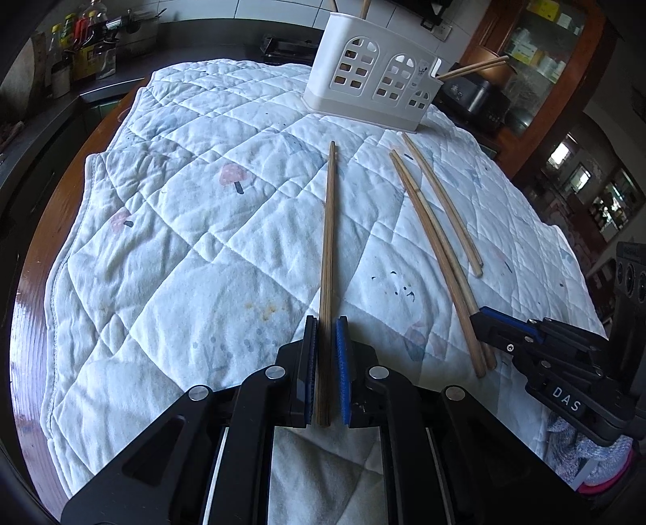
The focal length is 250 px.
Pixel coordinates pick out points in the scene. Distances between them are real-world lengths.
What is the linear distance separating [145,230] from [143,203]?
0.027m

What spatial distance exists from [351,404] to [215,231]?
122mm

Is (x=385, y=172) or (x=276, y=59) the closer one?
(x=385, y=172)

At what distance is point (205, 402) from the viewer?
0.062 meters

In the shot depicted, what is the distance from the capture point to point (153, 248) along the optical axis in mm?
122

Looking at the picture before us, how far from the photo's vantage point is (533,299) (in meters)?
0.207

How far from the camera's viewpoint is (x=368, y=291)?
149 mm

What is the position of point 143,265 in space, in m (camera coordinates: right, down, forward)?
(-0.103, 0.003, 0.114)

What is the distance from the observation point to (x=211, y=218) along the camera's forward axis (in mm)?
145

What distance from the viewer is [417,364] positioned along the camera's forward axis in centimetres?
12.9

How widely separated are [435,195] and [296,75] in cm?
36.9

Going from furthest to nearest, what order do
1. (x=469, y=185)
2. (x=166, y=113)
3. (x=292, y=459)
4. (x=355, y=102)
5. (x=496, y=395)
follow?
(x=469, y=185), (x=355, y=102), (x=166, y=113), (x=496, y=395), (x=292, y=459)

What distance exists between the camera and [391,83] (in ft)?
0.866

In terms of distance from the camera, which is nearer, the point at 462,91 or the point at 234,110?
the point at 234,110

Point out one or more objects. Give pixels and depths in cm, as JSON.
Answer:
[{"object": "white utensil caddy", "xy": [372, 81], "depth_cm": 25.7}, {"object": "white quilted cloth", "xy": [181, 242], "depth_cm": 13.1}, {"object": "dark chopsticks", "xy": [329, 225], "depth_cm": 16.6}]

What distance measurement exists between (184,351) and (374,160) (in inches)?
9.50

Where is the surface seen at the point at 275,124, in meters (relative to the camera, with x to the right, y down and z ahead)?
(-0.054, -0.147, 0.237)

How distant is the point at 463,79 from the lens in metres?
0.735
